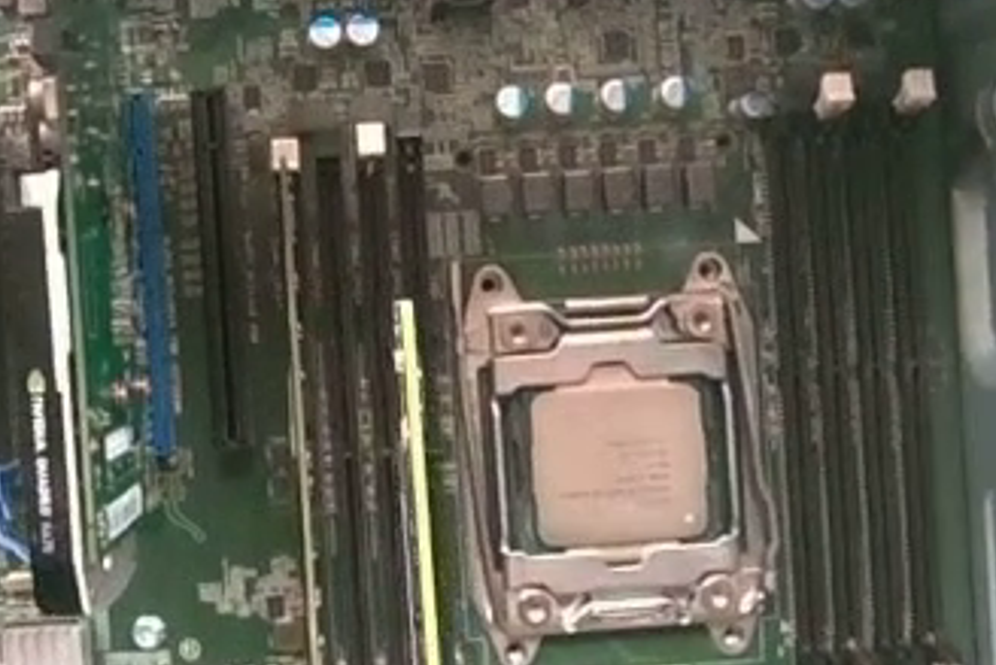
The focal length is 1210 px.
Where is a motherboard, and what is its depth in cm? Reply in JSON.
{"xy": [341, 362], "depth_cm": 30.3}
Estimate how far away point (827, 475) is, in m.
0.307
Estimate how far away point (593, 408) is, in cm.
30.1
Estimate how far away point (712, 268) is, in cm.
30.8
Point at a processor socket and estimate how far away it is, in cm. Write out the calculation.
Pixel: (608, 423)
Edges: (603, 299), (626, 629)
Span in the image = √((626 - 603)² + (629 - 299)²) = 331 px
Real span ≈ 8.3 cm
Distance from the camera = focal length × real span / span in the image = 1210 × 8.3 / 331 = 30.3 cm
